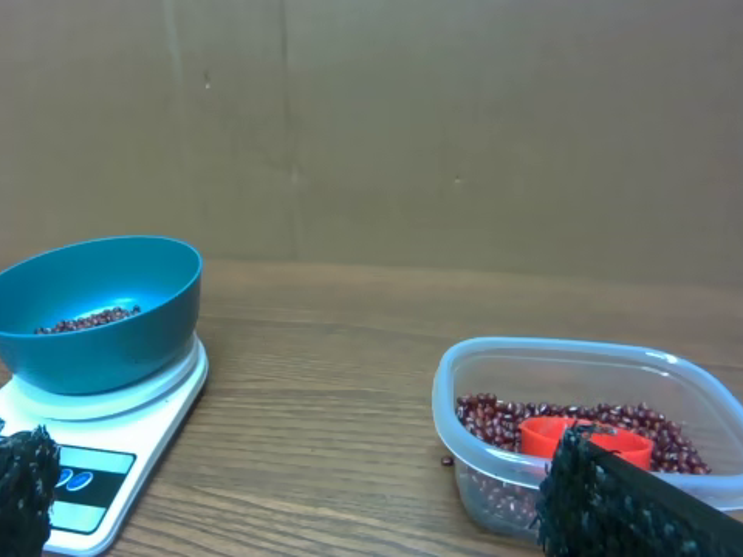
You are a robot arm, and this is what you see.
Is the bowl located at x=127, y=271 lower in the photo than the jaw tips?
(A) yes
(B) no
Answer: (B) no
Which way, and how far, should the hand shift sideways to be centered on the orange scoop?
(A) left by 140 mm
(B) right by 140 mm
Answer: (B) right by 140 mm
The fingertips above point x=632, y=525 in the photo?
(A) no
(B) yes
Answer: (B) yes
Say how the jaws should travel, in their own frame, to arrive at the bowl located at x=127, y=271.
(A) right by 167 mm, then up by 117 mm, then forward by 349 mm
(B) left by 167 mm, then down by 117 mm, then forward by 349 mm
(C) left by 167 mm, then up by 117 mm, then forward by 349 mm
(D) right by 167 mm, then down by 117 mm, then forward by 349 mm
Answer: (B) left by 167 mm, then down by 117 mm, then forward by 349 mm
